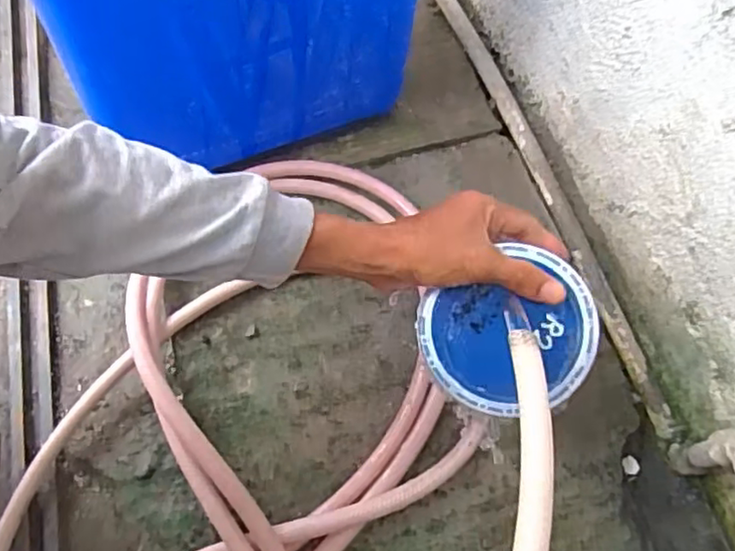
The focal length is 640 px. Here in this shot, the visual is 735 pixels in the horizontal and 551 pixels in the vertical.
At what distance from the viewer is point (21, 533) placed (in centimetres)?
53.4

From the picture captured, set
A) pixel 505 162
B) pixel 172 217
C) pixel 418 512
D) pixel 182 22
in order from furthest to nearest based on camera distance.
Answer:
pixel 505 162
pixel 418 512
pixel 182 22
pixel 172 217

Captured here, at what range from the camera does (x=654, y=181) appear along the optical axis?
22.11 inches

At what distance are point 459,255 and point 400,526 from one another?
26.1 centimetres

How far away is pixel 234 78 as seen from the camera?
53.1cm

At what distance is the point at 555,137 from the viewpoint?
0.692 m

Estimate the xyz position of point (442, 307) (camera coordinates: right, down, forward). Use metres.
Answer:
(0.051, 0.023, 0.449)

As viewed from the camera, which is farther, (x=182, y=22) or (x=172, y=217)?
(x=182, y=22)

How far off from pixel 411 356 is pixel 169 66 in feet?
1.098

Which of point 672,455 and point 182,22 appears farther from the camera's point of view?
point 672,455

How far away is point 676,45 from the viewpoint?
1.632 ft

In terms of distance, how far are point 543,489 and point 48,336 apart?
19.37 inches

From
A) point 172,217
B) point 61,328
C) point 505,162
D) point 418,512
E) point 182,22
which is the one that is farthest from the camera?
point 505,162

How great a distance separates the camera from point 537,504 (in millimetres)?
332

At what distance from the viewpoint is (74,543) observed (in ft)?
1.758

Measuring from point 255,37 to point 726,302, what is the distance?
1.394 feet

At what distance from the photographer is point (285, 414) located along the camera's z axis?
1.902 ft

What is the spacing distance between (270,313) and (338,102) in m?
0.220

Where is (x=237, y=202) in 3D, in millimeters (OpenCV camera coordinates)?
(-81, -45, 386)

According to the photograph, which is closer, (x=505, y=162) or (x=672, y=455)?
(x=672, y=455)

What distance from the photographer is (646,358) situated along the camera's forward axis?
2.113 feet

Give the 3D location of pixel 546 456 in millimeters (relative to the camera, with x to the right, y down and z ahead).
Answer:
(95, 98, 349)

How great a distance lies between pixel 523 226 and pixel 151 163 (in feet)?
0.864
